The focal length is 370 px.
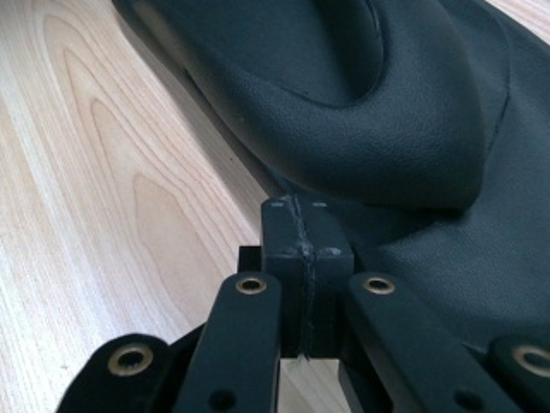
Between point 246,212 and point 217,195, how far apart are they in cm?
1.6

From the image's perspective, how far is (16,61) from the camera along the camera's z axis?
22.4cm

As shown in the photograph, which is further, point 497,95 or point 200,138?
point 200,138

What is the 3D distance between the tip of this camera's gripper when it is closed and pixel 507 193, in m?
0.069

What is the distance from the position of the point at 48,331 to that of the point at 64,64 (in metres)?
0.151

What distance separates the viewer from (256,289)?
0.237 ft

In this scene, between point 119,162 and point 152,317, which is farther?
point 119,162

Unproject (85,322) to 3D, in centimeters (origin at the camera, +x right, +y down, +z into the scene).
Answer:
(-7.9, 4.8, 15.2)

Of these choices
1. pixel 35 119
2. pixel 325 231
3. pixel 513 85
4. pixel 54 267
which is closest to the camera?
pixel 325 231

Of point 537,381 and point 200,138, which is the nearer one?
point 537,381

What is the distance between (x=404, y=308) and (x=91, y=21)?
0.803 ft

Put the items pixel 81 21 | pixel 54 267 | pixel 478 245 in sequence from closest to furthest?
1. pixel 478 245
2. pixel 54 267
3. pixel 81 21

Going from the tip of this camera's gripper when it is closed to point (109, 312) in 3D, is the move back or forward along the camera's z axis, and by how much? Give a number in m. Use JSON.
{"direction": "forward", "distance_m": 0.040}

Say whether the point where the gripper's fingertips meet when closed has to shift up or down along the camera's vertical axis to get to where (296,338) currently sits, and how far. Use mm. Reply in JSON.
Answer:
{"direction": "down", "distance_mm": 23}

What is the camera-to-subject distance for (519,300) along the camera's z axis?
0.334 feet

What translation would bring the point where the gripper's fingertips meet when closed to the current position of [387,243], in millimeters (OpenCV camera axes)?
(32, 6, 11)

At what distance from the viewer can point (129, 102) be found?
7.58 inches

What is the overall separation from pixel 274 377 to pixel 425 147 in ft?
0.227

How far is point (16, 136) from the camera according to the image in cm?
20.0

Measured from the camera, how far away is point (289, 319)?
3.20 inches

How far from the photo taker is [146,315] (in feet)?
0.488

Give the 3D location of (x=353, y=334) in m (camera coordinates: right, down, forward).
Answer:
(0.015, 0.025, 0.072)

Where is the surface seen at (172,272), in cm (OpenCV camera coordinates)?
(-4.2, 2.7, 15.3)

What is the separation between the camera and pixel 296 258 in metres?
0.078

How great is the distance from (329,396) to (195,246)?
0.076 metres

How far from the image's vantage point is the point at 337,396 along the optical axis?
12.5 centimetres

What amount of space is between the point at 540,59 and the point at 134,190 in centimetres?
17.1
